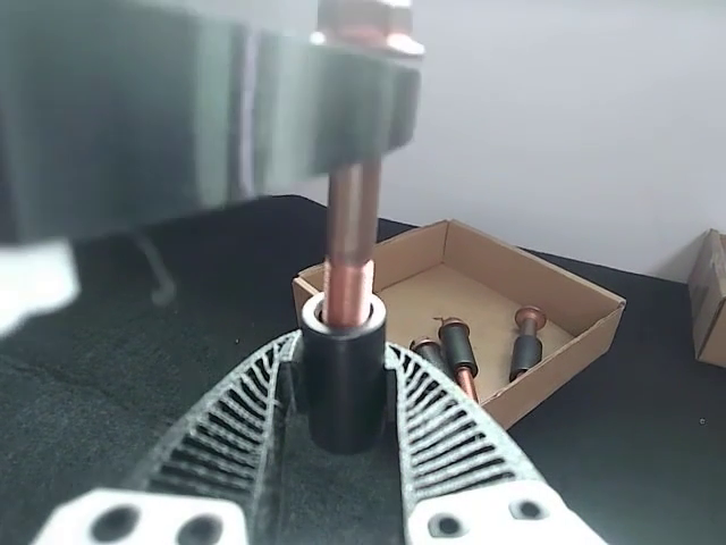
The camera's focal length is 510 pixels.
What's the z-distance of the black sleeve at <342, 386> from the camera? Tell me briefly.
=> Roughly 4.7 in.
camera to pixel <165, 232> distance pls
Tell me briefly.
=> About 19.8 in from the camera.
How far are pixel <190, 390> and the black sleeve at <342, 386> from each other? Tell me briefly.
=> roughly 8.7 in
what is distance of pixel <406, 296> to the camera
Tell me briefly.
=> Looks like 15.9 in.
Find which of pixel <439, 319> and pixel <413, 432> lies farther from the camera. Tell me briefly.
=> My answer is pixel <439, 319>.
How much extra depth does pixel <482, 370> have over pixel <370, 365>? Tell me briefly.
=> That's about 8.3 in.
